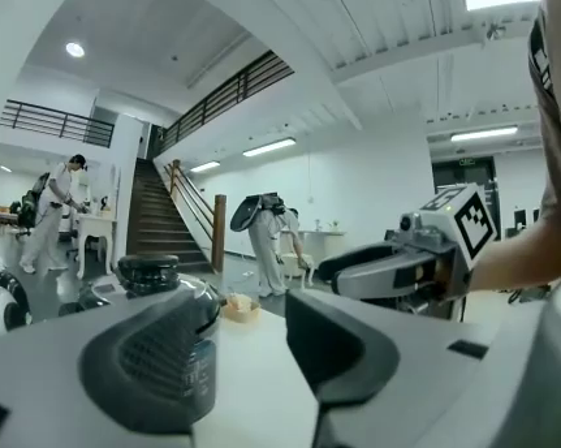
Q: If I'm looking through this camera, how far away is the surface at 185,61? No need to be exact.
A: Its depth is about 14 feet.
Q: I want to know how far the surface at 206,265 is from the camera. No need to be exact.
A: It's roughly 10 feet from the lens.
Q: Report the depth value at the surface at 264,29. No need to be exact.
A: The camera is 4 feet from the surface at 264,29.
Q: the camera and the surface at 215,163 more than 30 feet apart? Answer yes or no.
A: no
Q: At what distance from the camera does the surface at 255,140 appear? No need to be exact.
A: It's about 13 feet away.
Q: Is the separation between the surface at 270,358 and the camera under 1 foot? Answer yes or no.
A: no
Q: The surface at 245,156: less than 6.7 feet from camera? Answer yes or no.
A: no
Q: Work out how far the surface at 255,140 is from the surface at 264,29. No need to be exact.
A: I'd say 9 feet.
